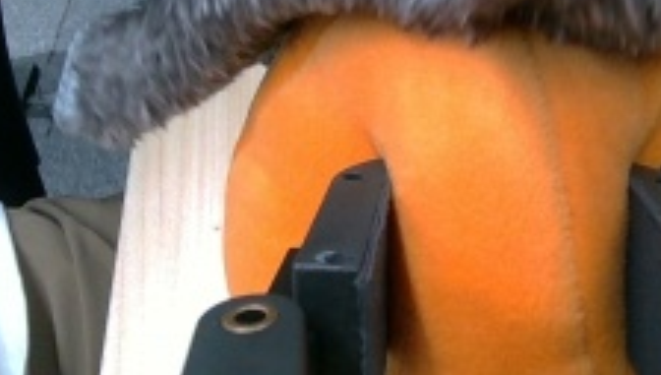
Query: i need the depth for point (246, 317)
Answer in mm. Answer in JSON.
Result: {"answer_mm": 70}
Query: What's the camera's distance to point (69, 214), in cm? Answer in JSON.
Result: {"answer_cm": 37.0}
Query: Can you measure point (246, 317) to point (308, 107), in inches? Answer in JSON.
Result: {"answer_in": 1.5}
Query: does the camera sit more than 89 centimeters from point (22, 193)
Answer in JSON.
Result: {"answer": false}
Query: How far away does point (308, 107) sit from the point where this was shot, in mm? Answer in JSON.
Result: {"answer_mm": 98}
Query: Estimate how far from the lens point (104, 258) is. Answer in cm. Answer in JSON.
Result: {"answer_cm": 34.1}
